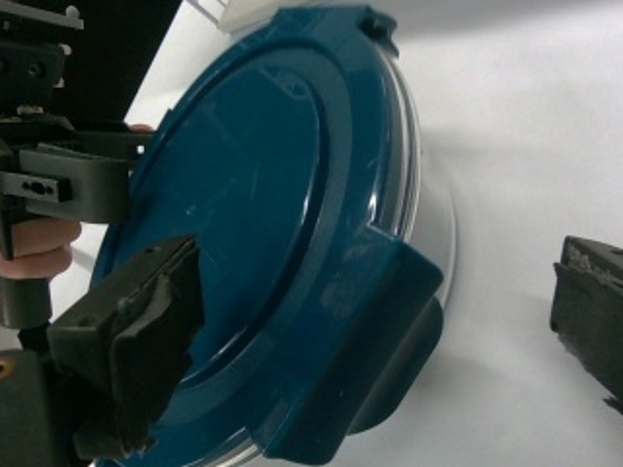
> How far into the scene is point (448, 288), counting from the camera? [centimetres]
approximately 14.3 centimeters
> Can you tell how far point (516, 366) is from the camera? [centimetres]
approximately 12.1 centimeters
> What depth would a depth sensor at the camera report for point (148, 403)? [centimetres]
approximately 6.9 centimeters
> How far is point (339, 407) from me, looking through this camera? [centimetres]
approximately 8.5 centimeters
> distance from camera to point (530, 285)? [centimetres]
approximately 12.6 centimeters
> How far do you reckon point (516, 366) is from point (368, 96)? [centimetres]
approximately 8.8 centimeters
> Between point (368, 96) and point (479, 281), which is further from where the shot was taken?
point (479, 281)
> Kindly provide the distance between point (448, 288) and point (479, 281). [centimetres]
approximately 1.1 centimeters
